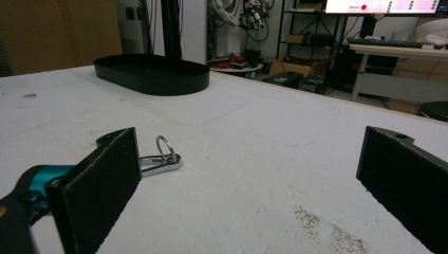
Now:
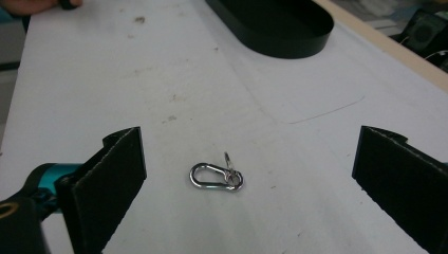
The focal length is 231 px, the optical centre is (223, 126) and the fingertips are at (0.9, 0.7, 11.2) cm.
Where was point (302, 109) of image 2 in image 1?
[209, 115]
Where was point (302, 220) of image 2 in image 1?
[240, 167]
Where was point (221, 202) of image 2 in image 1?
[167, 179]
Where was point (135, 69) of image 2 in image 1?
[37, 124]
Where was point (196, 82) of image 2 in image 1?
[109, 120]
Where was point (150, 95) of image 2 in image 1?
[62, 136]
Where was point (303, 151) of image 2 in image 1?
[221, 134]
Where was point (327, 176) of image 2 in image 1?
[244, 142]
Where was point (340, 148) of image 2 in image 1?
[247, 126]
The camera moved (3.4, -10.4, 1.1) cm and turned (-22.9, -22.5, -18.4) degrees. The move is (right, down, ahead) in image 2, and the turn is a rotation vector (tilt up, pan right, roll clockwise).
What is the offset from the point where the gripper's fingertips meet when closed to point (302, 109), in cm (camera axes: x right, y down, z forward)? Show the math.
Same point in image 1: (209, 115)
Lens distortion: small
Without the rotation = (209, 115) rotated by (22.9, 22.5, 18.4) degrees = (328, 23)
Shift in y = 23 - 109 = -86 px
Pixels from centre = 23 - 126 = -103 px
Depth = (focal length * move down - pixels from centre * move ahead) / shift = (231 * (-10.4) - (-103) * 1.1) / (-86) = (-2402.4 - (-113.3)) / (-86) = -2289.1 / (-86) = 26.6 cm
Right of the camera = (x - centre x) * depth / focal length = (302 - 223) * 26.6 / 231 = 9.1 cm
Down from the camera = (y - centre y) * depth / focal length = (109 - 126) * 26.6 / 231 = -2.0 cm
From the fingertips = (right, down, depth) - fingertips = (9.1, -2.0, 26.6) - (0.9, 0.7, 11.2) = (8.2, -2.7, 15.4) cm
Between the fingers? no
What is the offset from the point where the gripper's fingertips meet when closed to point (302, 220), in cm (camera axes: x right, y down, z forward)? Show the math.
Same point in image 1: (240, 167)
Lens distortion: small
Without the rotation = (240, 167) rotated by (22.9, 22.5, 18.4) degrees = (339, 93)
Shift in y = 93 - 220 = -127 px
Pixels from centre = 93 - 126 = -33 px
Depth = (focal length * move down - pixels from centre * move ahead) / shift = (231 * (-10.4) - (-33) * 1.1) / (-127) = (-2402.4 - (-36.3)) / (-127) = -2366.1 / (-127) = 18.6 cm
Right of the camera = (x - centre x) * depth / focal length = (302 - 223) * 18.6 / 231 = 6.4 cm
Down from the camera = (y - centre y) * depth / focal length = (220 - 126) * 18.6 / 231 = 7.6 cm
From the fingertips = (right, down, depth) - fingertips = (6.4, 7.6, 18.6) - (0.9, 0.7, 11.2) = (5.5, 6.9, 7.4) cm
Between the fingers? no
